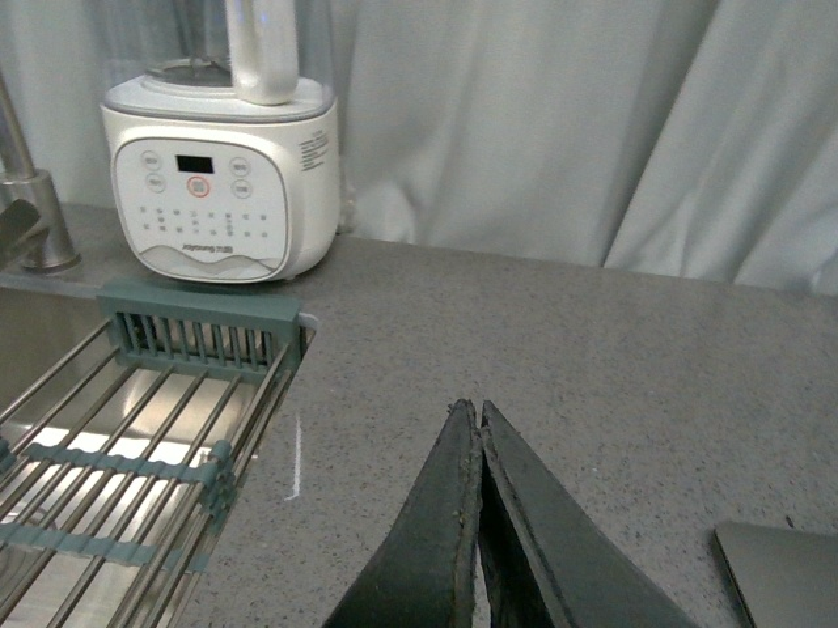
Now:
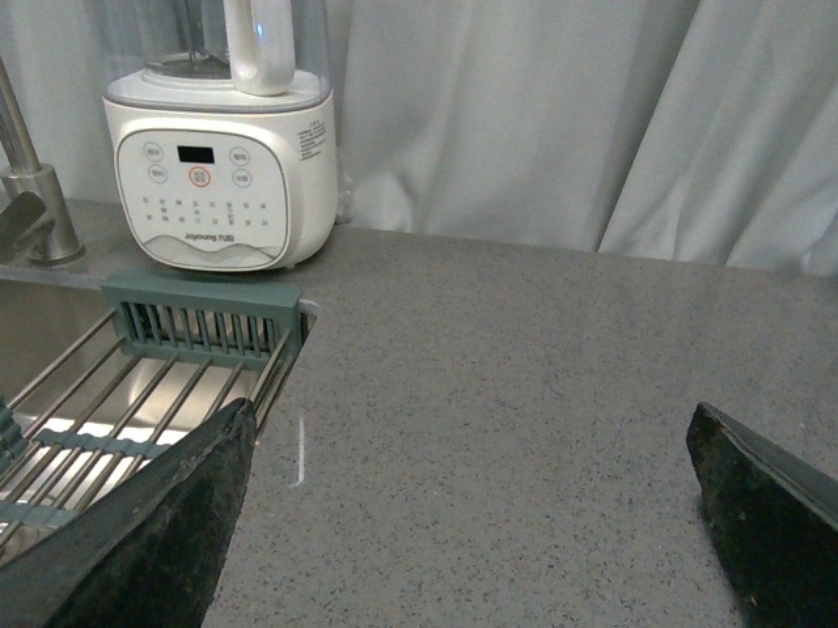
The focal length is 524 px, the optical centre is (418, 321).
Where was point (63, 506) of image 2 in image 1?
[52, 523]
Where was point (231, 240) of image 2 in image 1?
[229, 251]
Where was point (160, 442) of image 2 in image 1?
[153, 458]
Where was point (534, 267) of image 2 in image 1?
[539, 282]
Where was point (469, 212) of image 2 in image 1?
[473, 224]
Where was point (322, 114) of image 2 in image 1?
[325, 124]
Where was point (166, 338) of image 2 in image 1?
[162, 349]
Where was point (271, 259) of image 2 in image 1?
[270, 271]
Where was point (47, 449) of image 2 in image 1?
[36, 464]
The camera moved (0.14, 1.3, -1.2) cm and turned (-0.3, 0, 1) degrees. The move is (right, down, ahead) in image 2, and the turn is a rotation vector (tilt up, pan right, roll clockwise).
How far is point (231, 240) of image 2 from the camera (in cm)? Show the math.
In image 1: (229, 251)
Lens distortion: small
Without the rotation = (229, 251) rotated by (0.3, 0, -1) degrees = (228, 252)
Shift in y = 252 - 240 = 12 px
Pixels from centre = 252 - 321 = -69 px
Depth = (focal length * move down - pixels from centre * move ahead) / shift = (524 * 1.3 - (-69) * (-1.2)) / 12 = (681.2 - 82.8) / 12 = 598.4 / 12 = 49.9 cm
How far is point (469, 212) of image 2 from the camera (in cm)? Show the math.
In image 1: (473, 224)
Lens distortion: small
Without the rotation = (473, 224) rotated by (0.3, 0, -1) degrees = (471, 220)
Shift in y = 220 - 212 = 8 px, too small to triangulate
Depth ≈ 63.9 cm
